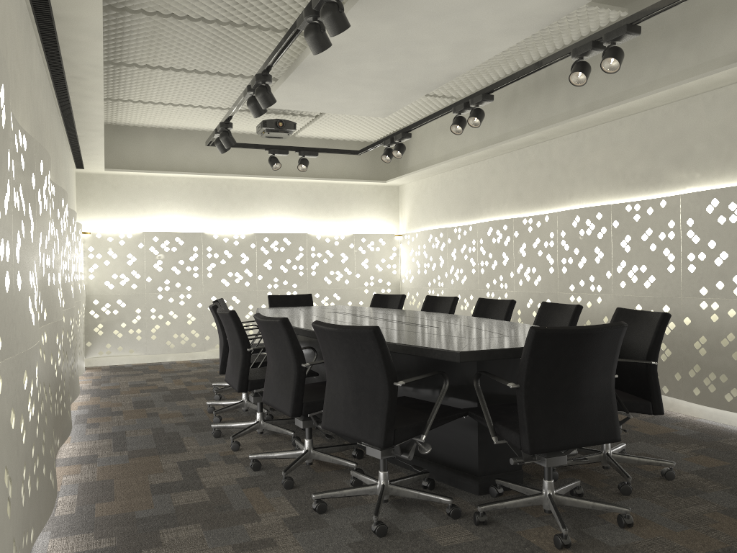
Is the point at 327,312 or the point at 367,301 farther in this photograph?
the point at 367,301

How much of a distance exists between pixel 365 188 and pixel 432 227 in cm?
113

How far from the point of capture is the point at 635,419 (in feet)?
13.1

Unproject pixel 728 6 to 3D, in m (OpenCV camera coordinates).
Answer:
(2.13, -1.60, 3.78)

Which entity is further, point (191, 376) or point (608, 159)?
point (191, 376)

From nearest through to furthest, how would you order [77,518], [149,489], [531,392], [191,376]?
[531,392], [77,518], [149,489], [191,376]

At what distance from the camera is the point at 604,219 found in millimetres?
4642

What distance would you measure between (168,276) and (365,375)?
4.97m

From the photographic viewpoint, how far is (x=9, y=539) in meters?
1.41

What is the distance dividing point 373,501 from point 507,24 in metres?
2.32

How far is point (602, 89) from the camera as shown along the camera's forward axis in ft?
15.6

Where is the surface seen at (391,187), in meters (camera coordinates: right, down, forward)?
(0.29, -1.11, 8.00)

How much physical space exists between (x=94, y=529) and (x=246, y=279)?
4.86m

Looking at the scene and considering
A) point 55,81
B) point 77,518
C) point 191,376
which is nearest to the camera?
point 77,518

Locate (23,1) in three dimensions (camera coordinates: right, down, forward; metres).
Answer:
(-1.31, -1.04, 2.42)

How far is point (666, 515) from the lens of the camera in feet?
8.03

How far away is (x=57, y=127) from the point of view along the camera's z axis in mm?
4072

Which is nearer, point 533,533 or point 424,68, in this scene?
point 533,533

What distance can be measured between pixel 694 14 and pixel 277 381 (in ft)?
11.2

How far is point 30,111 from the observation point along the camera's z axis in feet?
8.49

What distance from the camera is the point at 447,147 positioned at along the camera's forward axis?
22.6ft

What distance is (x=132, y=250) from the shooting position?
264 inches

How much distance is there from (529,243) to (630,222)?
1142mm
